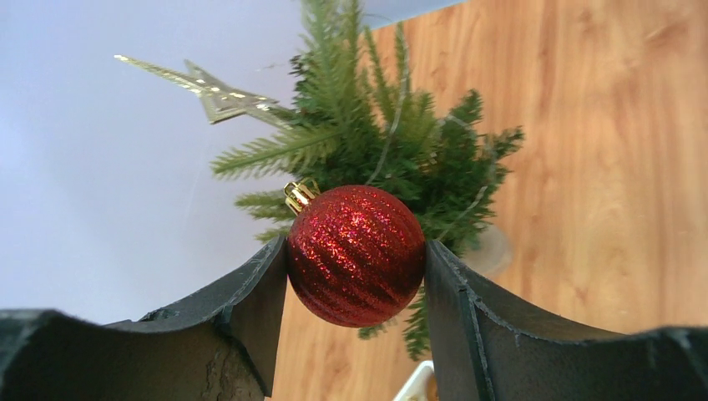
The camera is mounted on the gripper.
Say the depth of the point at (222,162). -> Roughly 16.4 cm from the viewpoint.
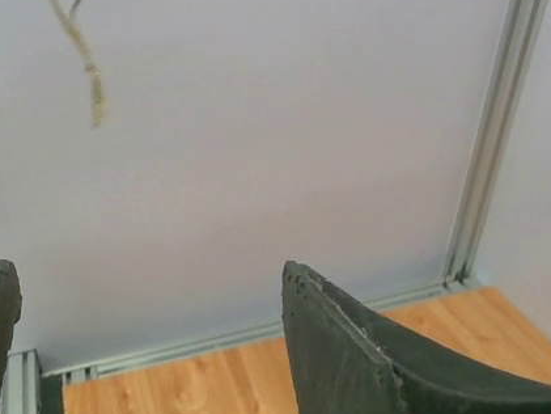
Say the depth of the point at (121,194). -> Roughly 73.6 cm from the viewpoint.
